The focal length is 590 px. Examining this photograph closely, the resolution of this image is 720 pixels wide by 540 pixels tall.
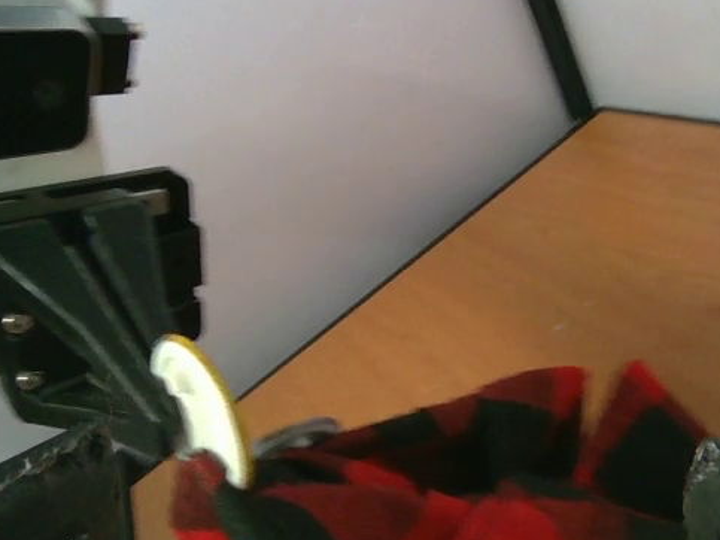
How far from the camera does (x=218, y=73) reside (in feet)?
1.991

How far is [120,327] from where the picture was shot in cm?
16.5

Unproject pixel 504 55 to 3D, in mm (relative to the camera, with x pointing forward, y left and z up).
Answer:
(732, -186, 275)

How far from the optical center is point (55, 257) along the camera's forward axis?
0.569 feet

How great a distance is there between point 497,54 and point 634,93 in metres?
0.176

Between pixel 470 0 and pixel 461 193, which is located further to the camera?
pixel 461 193

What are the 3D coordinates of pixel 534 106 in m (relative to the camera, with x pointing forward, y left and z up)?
(0.774, -0.237, 0.222)

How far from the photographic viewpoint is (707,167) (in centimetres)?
53.9

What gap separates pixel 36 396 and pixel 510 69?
695mm

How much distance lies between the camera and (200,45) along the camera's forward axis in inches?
23.27

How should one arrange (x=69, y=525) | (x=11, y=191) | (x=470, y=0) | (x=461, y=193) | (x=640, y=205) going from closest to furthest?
(x=69, y=525) < (x=11, y=191) < (x=640, y=205) < (x=470, y=0) < (x=461, y=193)

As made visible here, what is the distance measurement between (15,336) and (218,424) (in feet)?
0.277

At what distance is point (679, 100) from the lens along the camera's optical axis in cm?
63.4

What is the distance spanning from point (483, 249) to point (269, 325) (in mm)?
278

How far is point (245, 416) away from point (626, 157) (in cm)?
49.7

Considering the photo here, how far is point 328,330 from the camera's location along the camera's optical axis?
0.688m

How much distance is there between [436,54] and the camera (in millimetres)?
694

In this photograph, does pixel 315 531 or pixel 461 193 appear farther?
pixel 461 193

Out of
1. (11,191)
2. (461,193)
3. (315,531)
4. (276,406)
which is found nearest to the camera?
(315,531)

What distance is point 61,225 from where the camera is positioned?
0.613 ft

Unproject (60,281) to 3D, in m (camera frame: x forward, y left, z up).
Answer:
(0.169, 0.084, -0.003)

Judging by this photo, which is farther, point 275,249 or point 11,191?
point 275,249

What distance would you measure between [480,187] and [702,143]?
0.284 meters
